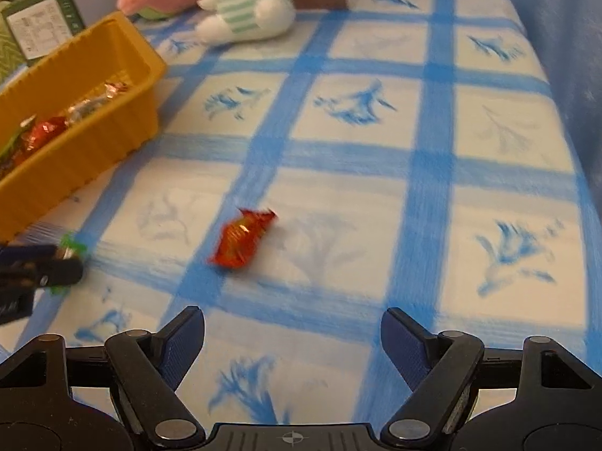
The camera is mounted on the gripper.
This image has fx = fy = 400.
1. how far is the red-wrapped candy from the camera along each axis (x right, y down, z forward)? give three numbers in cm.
[-2.9, 1.4, 22.9]
